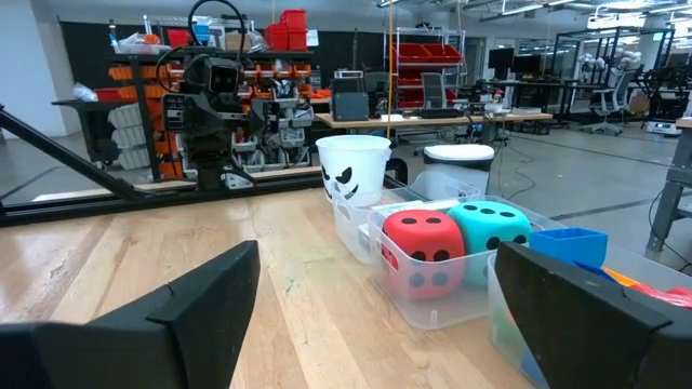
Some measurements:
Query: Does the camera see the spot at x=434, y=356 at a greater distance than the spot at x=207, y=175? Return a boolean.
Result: False
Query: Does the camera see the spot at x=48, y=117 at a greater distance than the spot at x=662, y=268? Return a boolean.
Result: True
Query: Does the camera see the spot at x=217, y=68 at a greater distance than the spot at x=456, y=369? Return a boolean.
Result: True
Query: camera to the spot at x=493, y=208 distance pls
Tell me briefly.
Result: Roughly 40.6 centimeters from the viewpoint.
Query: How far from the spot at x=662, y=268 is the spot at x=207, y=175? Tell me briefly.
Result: About 67.4 centimeters.
